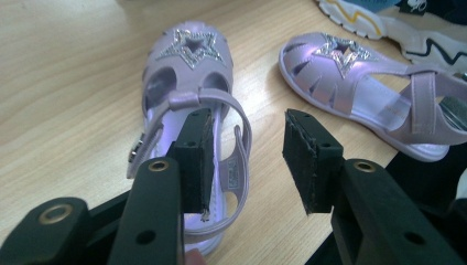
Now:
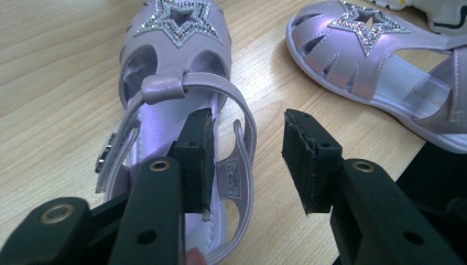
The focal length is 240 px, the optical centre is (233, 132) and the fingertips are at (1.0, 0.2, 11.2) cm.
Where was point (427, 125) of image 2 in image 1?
[397, 136]
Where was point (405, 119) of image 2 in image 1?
[379, 131]
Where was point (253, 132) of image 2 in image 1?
[249, 135]
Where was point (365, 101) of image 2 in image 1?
[345, 115]
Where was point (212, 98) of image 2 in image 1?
[216, 110]
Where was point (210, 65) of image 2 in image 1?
[216, 83]
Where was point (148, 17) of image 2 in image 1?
[167, 44]
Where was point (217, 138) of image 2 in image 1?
[219, 142]
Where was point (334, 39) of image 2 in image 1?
[317, 64]
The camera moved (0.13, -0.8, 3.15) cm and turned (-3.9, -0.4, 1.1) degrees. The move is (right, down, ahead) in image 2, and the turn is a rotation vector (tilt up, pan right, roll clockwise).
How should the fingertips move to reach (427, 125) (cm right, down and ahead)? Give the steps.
Same point in image 1: (397, 136)
Lens distortion: small
Corrected for the turn = (397, 136) rotated by (3.9, 0.4, -1.1) degrees = (400, 116)
Parallax in x = 400 - 427 = -27 px
Pixels from centre = 400 - 233 = 167 px
Depth = (focal length · move right - pixels from centre · move ahead) / parallax = (240 · 0.13 - 167 · 3.15) / (-27) = (31.2 - 526.05) / (-27) = -494.85 / (-27) = 18.3 cm
Right of the camera ≈ 15.0 cm
Down from the camera ≈ -0.6 cm
Offset = (right, down, depth) - fingertips = (15.0, -0.6, 18.3) - (1.0, 0.2, 11.2) = (14.0, -0.8, 7.1) cm
Between the fingers? no
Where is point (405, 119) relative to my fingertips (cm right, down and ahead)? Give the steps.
Same point in image 1: (379, 131)
Lens distortion: small
Corrected for the turn = (379, 131) rotated by (3.9, 0.4, -1.1) degrees = (382, 112)
Parallax in x = 382 - 405 = -23 px
Pixels from centre = 382 - 233 = 149 px
Depth = (focal length · move right - pixels from centre · move ahead) / parallax = (240 · 0.13 - 149 · 3.15) / (-23) = (31.2 - 469.35) / (-23) = -438.15 / (-23) = 19.1 cm
Right of the camera ≈ 13.9 cm
Down from the camera ≈ -1.0 cm
Offset = (right, down, depth) - fingertips = (13.9, -1.0, 19.1) - (1.0, 0.2, 11.2) = (12.9, -1.2, 7.9) cm
Between the fingers? no
